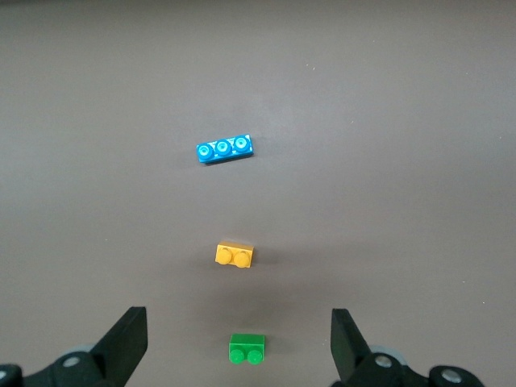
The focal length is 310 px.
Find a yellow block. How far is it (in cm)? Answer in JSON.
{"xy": [235, 255], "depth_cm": 54.3}
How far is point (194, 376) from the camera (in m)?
0.60
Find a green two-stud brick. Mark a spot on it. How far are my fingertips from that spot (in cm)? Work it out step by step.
Where the fingertips would meet: at (240, 315), depth ≈ 16.4 cm
Green two-stud brick: at (247, 350), depth ≈ 55.1 cm
Ahead = object depth - fingertip depth = 55.1 - 16.4 = 38.7 cm
Right of the fingertips ≈ -1.2 cm
Down from the fingertips ≈ 20.9 cm
Distance = √(ahead² + right² + down²) = √(38.7² + (-1.2)² + 20.9²) = 44.0 cm
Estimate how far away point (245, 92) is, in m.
0.57
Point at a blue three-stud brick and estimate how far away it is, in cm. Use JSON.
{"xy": [225, 148], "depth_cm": 53.4}
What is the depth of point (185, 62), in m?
0.57
